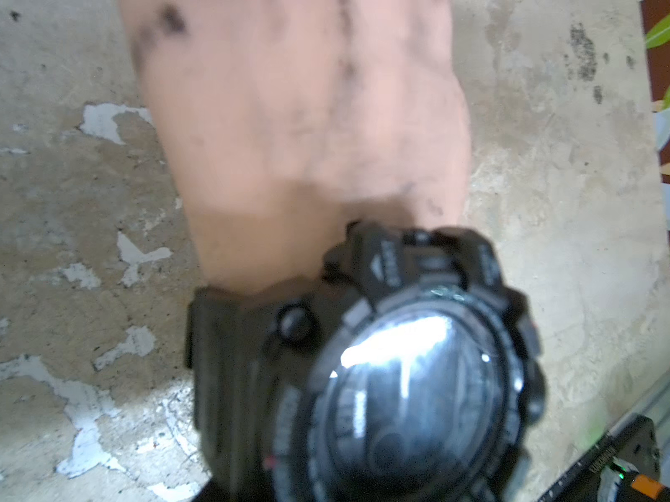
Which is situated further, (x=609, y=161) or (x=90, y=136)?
(x=609, y=161)

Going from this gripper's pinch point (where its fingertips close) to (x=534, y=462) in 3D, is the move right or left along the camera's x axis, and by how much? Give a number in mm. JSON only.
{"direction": "right", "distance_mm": 171}

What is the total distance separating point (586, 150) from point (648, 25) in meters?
0.30

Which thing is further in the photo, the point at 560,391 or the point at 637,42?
the point at 637,42

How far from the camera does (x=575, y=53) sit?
27.9cm

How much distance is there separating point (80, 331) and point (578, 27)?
0.47 metres

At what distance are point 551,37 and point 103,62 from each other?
1.190ft

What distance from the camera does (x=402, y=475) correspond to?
0.198 feet

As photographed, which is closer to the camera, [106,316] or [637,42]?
[106,316]

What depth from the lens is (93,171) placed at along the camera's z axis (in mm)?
127

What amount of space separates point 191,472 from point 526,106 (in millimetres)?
346

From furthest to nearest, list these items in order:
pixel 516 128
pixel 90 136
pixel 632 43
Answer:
pixel 632 43, pixel 516 128, pixel 90 136

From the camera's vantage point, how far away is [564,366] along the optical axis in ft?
0.86

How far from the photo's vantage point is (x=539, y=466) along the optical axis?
244mm

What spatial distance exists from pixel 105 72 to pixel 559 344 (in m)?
0.38

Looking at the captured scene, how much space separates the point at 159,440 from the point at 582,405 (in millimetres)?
362

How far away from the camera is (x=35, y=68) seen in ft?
0.40

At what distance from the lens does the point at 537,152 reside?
0.25 m

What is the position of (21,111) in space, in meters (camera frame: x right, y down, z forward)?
(-0.126, -0.053, 0.119)

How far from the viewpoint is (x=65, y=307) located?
12.4cm

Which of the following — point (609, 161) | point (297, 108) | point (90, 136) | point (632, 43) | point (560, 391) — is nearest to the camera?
point (297, 108)

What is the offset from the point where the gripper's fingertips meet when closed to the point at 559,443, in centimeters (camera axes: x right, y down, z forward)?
(20.6, 12.0, 16.1)

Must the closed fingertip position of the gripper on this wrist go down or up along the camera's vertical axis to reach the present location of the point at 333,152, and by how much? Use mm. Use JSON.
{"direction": "up", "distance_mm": 69}

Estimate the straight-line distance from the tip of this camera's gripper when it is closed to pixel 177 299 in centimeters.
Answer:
9.4

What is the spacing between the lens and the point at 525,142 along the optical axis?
0.797 feet

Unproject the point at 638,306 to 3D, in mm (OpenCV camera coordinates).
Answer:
(368, 62, 325)

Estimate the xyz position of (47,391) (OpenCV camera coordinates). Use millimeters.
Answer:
(-117, 53, 121)
